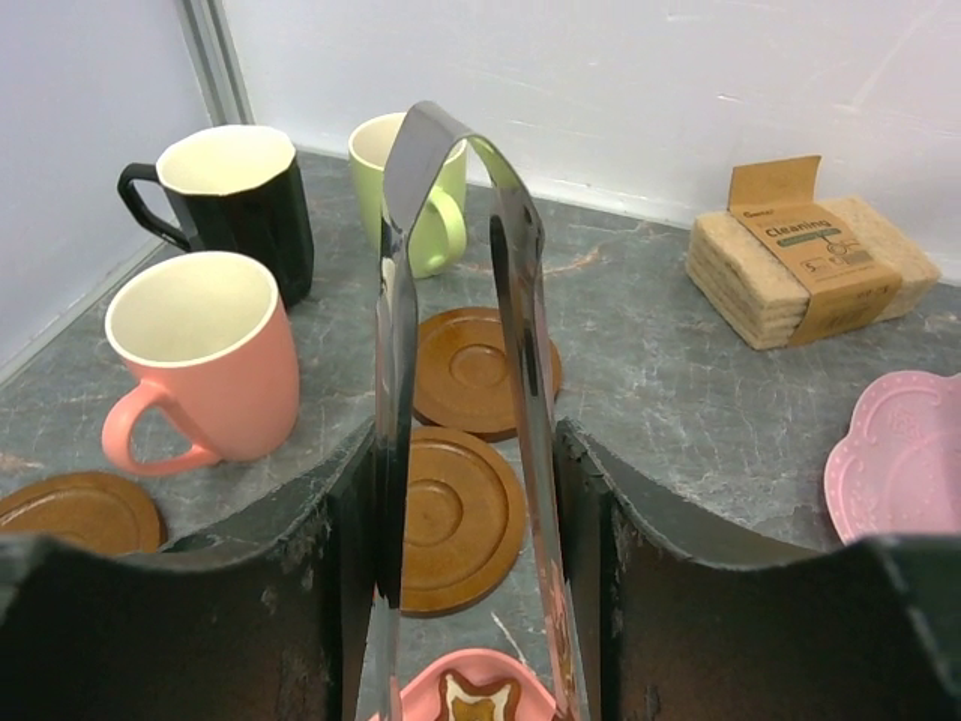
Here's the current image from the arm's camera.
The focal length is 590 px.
If a person has spotted the pale green mug at (439,241), is looking leftward in the picture the right advice for finding the black mug at (221,209)?
Answer: yes
In a horizontally flipped copy of this photo, which side would the black mug at (221,209) be on compared with the pale green mug at (439,241), left or right?
Answer: right
